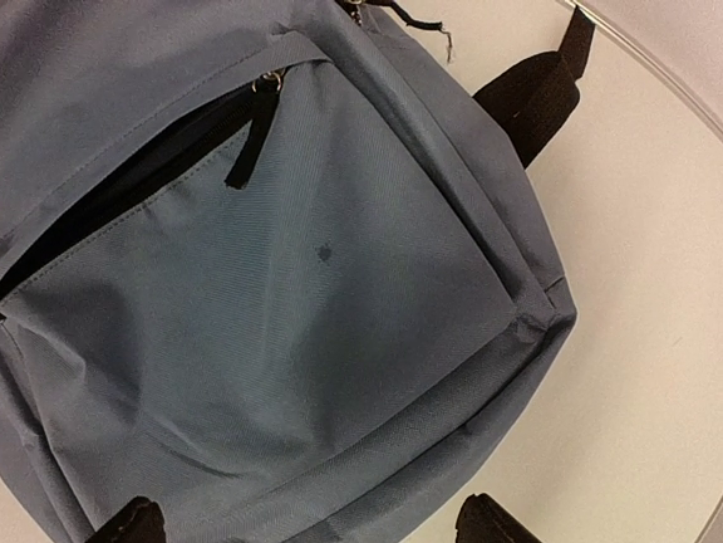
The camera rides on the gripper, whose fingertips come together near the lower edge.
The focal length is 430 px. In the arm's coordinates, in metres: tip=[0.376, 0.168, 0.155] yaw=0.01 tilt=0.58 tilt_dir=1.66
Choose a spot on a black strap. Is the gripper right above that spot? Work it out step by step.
Black strap: pixel (534, 97)
Spot straight below the gripper: (330, 446)
Offset right in the image: about 0.130 m
Offset up in the image: about 0.194 m
Image right, in the arm's axes = (cos(yaw), sin(yaw)) = (cos(0.01), sin(0.01)) = (1.000, 0.010)
Image up, in the arm's axes = (-sin(yaw), cos(yaw)) = (-0.010, 1.000)
Move = offset right * image right + offset up * image up = 0.130 * (1.000, 0.010) + 0.194 * (-0.010, 1.000) = (0.128, 0.195) m
New position = tip + move = (0.376, 0.168) + (0.128, 0.195) = (0.504, 0.363) m
Distance to move = sqrt(0.128^2 + 0.195^2) = 0.233 m
Lined up (within 0.02 m)? 0.233 >= 0.02, so no
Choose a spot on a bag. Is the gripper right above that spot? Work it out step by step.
Bag: pixel (246, 288)
Spot straight below the gripper: (330, 446)
Offset right in the image: about -0.035 m
Offset up in the image: about 0.067 m
Image right, in the arm's axes = (cos(yaw), sin(yaw)) = (cos(0.01), sin(0.01)) = (1.000, 0.010)
Image up, in the arm's axes = (-sin(yaw), cos(yaw)) = (-0.010, 1.000)
Move = offset right * image right + offset up * image up = -0.035 * (1.000, 0.010) + 0.067 * (-0.010, 1.000) = (-0.036, 0.067) m
New position = tip + move = (0.376, 0.168) + (-0.036, 0.067) = (0.340, 0.235) m
Distance to move = sqrt((-0.036)^2 + 0.067^2) = 0.076 m
Lined up (within 0.02 m)? 0.076 >= 0.02, so no
